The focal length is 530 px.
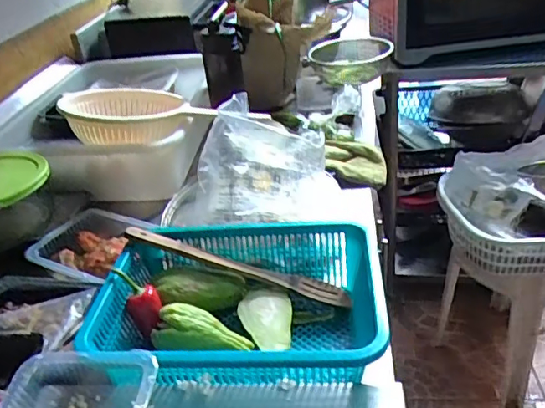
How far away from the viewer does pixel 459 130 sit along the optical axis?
1.623 m

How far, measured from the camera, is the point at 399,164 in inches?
67.37

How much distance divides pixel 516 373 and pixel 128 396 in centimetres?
118.0

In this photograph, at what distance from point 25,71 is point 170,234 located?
1.945ft

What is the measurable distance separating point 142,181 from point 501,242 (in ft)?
2.553

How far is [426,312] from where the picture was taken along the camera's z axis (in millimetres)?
1685

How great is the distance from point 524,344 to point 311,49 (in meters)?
0.913

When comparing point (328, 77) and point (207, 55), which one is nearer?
point (207, 55)

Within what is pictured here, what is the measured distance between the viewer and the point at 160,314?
593 millimetres

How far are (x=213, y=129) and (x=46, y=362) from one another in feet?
1.230

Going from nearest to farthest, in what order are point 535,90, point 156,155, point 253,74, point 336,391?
1. point 336,391
2. point 156,155
3. point 253,74
4. point 535,90

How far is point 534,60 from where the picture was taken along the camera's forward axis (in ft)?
4.332

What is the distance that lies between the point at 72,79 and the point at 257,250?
26.81 inches

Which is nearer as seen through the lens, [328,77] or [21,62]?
[21,62]

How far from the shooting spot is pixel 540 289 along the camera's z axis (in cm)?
124.7

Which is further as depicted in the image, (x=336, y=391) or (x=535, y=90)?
(x=535, y=90)

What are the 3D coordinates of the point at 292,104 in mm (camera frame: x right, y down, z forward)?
(44, -217, 1157)

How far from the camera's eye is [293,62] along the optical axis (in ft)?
3.601

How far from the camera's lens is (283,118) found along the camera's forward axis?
102.0 cm

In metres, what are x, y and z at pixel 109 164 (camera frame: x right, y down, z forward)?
(-0.258, -0.063, 0.835)

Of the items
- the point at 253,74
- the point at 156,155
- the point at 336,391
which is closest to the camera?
the point at 336,391

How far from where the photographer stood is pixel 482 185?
1.186 m

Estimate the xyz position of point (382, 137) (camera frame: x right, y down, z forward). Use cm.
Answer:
(33.8, -20.5, 163.1)
